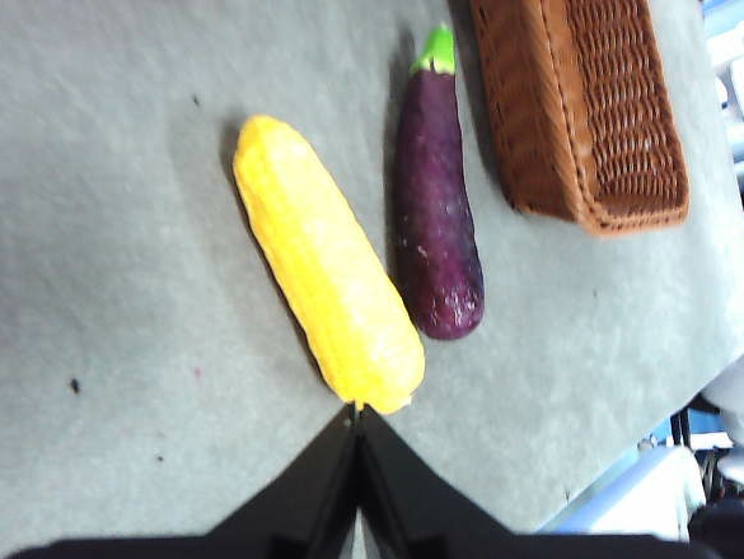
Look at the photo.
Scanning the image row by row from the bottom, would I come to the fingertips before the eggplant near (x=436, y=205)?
yes
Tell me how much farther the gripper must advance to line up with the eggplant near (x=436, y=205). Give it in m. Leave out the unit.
0.170
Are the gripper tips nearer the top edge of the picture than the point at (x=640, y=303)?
no
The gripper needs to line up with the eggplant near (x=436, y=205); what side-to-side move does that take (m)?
0.040 to the right
